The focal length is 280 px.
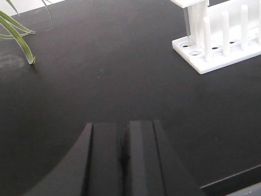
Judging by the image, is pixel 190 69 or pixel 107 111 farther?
pixel 190 69

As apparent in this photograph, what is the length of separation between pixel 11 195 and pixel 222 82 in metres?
0.28

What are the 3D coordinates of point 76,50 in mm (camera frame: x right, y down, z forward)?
(-105, -92, 542)

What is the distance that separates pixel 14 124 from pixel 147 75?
201 millimetres

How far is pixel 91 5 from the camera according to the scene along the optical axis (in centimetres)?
73.7

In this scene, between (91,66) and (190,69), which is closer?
(190,69)

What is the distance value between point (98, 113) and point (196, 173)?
15.1cm

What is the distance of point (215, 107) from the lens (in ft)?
1.11

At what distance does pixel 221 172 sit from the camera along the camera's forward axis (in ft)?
0.90

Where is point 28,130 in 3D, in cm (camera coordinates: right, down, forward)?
(-13.5, 4.3, 37.7)

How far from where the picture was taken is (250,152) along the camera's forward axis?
0.28m

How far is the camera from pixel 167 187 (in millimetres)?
81

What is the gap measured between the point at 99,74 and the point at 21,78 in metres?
0.15

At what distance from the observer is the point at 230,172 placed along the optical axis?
273 millimetres

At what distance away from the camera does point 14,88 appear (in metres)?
0.47

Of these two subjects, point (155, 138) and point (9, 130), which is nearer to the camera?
point (155, 138)

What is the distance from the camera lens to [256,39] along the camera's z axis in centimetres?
41.9
